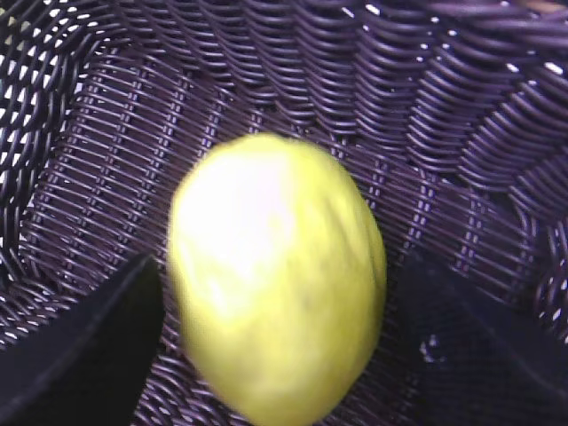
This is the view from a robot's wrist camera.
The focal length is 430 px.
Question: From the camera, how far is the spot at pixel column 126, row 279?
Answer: Approx. 102 mm

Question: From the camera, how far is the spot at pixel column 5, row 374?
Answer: Approx. 68 mm

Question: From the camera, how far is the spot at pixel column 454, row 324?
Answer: Approx. 86 mm

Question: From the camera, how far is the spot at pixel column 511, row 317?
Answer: Approx. 84 mm

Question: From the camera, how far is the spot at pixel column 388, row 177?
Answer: Approx. 162 mm

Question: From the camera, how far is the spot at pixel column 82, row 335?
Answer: Approx. 81 mm

